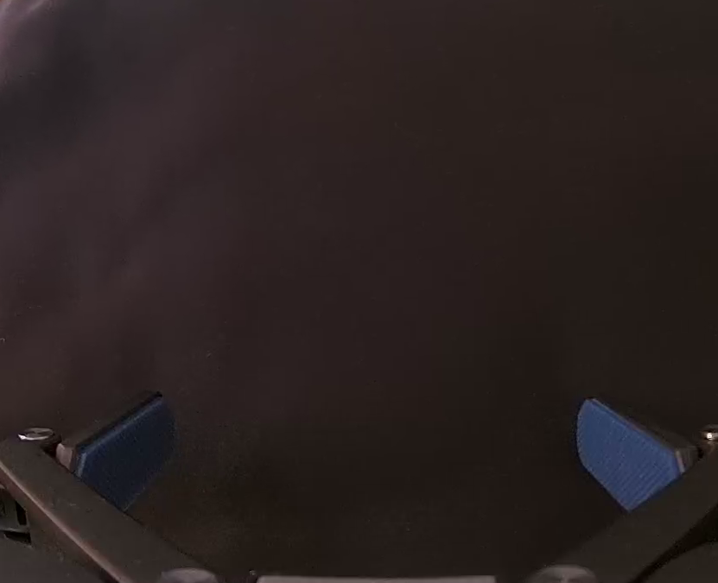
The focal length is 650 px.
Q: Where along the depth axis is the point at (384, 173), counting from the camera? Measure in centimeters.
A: I'd estimate 17.2 cm.
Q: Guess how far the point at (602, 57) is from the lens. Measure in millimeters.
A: About 179 mm.
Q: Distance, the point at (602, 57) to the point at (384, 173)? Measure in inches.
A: 3.1 in
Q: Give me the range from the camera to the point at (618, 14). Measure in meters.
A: 0.183 m or so.
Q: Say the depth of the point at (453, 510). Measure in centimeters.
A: Somewhere near 14.1 cm.
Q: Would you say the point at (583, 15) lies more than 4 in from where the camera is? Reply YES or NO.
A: YES
